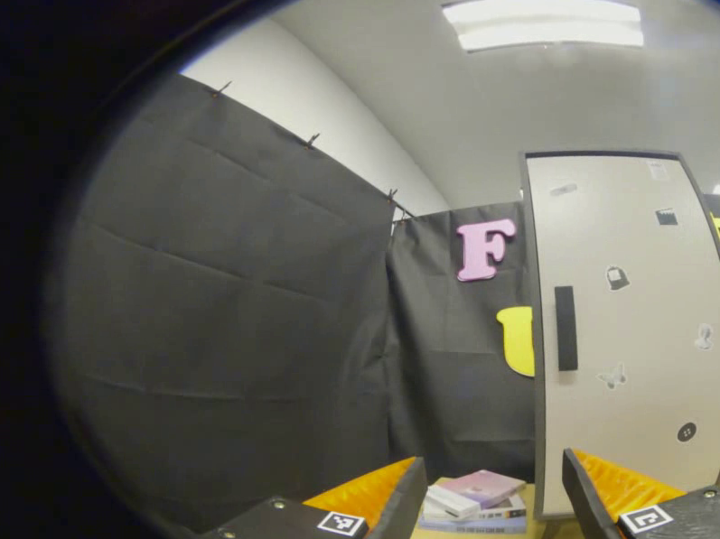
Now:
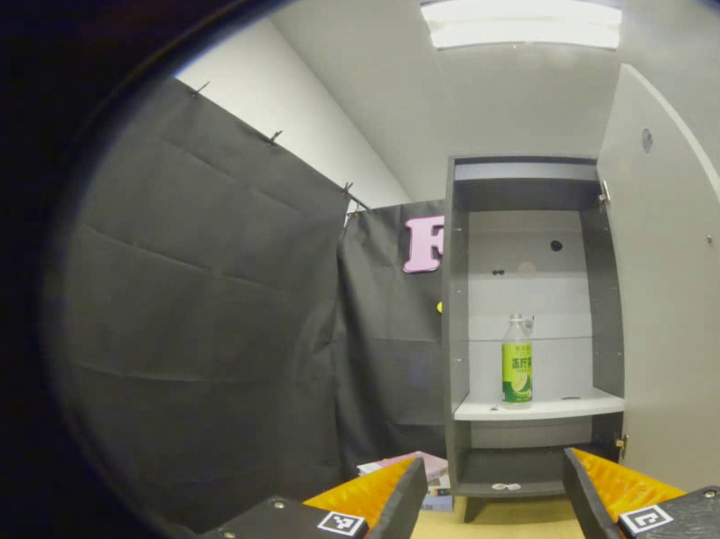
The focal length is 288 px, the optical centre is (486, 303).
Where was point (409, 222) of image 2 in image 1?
[461, 228]
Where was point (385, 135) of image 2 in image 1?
[422, 143]
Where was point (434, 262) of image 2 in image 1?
[491, 269]
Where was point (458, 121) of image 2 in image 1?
[496, 126]
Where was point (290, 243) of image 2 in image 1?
[335, 250]
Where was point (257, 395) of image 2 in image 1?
[300, 414]
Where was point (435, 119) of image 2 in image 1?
[473, 125]
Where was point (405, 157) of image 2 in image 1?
[443, 165]
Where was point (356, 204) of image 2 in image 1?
[401, 212]
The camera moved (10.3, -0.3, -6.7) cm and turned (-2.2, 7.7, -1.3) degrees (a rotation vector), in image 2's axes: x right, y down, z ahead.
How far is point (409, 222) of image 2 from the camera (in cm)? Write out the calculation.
Same point in image 1: (461, 228)
Lens distortion: too large to triangulate
Estimated depth ≈ 142.6 cm
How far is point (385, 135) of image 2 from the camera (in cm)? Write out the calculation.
Same point in image 1: (422, 143)
Lens distortion: too large to triangulate
Estimated depth ≈ 220.3 cm
